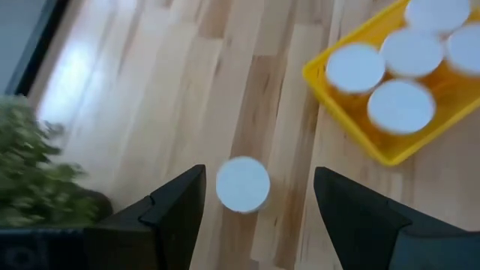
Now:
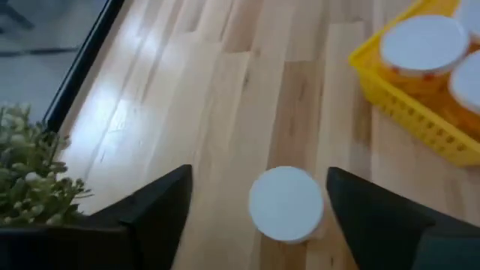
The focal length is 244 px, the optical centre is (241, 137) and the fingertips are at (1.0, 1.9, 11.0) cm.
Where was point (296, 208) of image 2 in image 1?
[251, 191]
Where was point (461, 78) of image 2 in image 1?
[375, 102]
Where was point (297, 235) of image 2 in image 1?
[251, 208]
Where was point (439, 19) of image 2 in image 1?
[369, 51]
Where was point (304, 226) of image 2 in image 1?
[255, 204]
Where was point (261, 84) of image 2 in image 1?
[230, 74]
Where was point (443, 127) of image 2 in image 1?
[359, 136]
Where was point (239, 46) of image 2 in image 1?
[213, 31]
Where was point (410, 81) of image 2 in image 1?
[343, 97]
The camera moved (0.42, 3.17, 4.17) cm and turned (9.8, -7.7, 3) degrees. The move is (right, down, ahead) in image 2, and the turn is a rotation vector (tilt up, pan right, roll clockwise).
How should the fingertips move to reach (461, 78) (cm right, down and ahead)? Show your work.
In image 1: (375, 102)
Lens distortion: small
Corrected for the turn = (375, 102) rotated by (-9.8, 7.7, -3) degrees = (418, 134)
Parallax in y = 134 − 78 = 56 px
Pixels from centre = 134 − 137 = -3 px
Depth = (focal length × move down − pixels from centre × move ahead) ÷ parallax = (244 × 3.17 − (-3) × 4.17) ÷ 56 = (773.48 − (-12.51)) ÷ 56 = 785.99 ÷ 56 = 14.0 cm
Right of the camera ≈ 12.8 cm
Down from the camera ≈ -3.4 cm
Offset = (right, down, depth) − fingertips = (12.8, -3.4, 14.0) − (1.0, 1.9, 11.0) = (11.8, -5.3, 3.0) cm
Between the fingers? no
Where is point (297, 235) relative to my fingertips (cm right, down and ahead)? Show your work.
In image 1: (251, 208)
Lens distortion: small
Corrected for the turn = (251, 208) rotated by (-9.8, 7.7, -3) degrees = (291, 256)
Parallax in y = 256 − 235 = 21 px
Pixels from centre = 256 − 137 = 119 px
Depth = (focal length × move down − pixels from centre × move ahead) ÷ parallax = (244 × 3.17 − 119 × 4.17) ÷ 21 = (773.48 − 496.23) ÷ 21 = 277.25 ÷ 21 = 13.2 cm
Right of the camera = (x − centre x) × depth ÷ focal length = (297 − 241) × 13.2 ÷ 244 = 3.0 cm
Down from the camera = (y − centre y) × depth ÷ focal length = (235 − 137) × 13.2 ÷ 244 = 5.3 cm
Offset = (right, down, depth) − fingertips = (3.0, 5.3, 13.2) − (1.0, 1.9, 11.0) = (2.0, 3.4, 2.2) cm
Between the fingers? no
